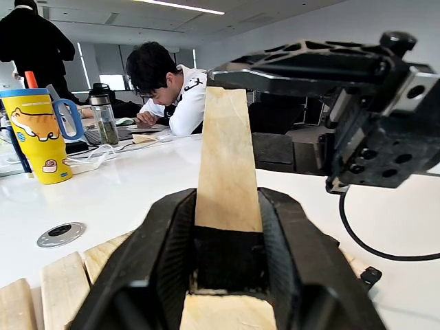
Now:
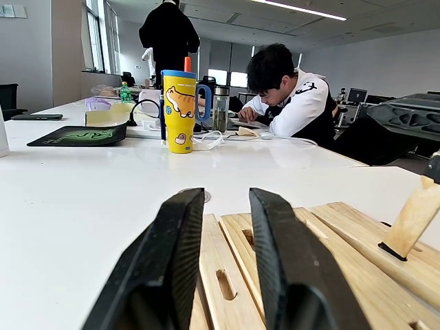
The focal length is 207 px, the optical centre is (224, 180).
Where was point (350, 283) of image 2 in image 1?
hidden
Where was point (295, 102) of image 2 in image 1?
[186, 99]
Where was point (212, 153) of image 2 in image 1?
[102, 172]
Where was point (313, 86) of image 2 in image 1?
[199, 82]
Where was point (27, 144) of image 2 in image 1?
out of view
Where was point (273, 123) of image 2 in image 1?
[171, 123]
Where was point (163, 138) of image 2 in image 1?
[28, 170]
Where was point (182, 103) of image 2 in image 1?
[37, 125]
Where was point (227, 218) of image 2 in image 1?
[91, 251]
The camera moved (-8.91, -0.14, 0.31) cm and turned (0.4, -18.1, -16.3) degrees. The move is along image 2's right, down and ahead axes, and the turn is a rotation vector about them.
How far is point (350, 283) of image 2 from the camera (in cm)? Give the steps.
Same point in image 1: hidden, so can't triangulate
Depth ≈ 18.7 cm
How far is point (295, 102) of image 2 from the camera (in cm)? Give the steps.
Same point in image 1: (186, 99)
Lens distortion: small
Without the rotation = (186, 99) rotated by (-0.4, 18.1, 16.3) degrees = (275, 102)
Shift in x = 275 - 295 = -20 px
Pixels from centre = 275 - 224 = 51 px
Depth = (focal length · move right - pixels from centre · move ahead) / shift = (207 · (-8.91) - 51 · 0.31) / (-20) = (-1844.37 - 15.81) / (-20) = -1860.18 / (-20) = 93.0 cm
